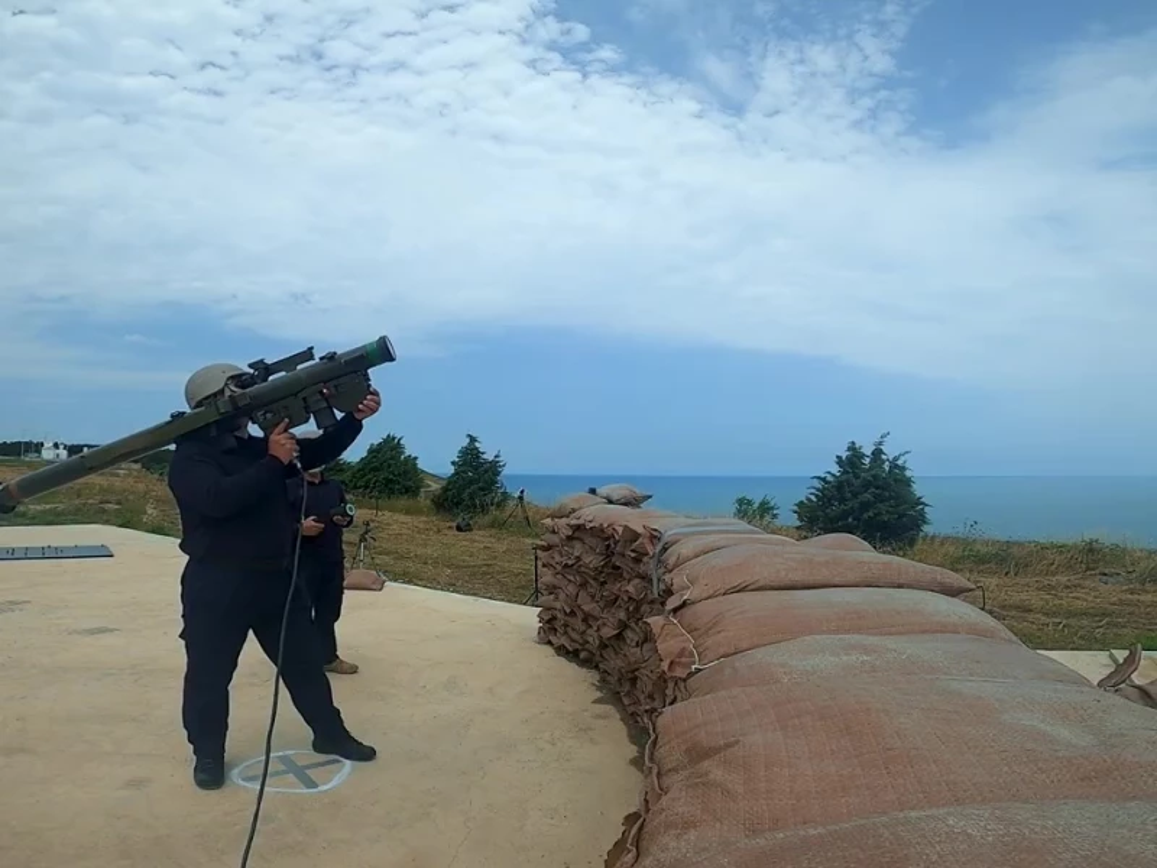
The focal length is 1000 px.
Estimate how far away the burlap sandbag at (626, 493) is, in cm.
693.0
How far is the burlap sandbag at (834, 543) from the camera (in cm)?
455.9
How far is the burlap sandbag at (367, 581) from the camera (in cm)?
855.5
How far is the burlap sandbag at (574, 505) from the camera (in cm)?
659.0
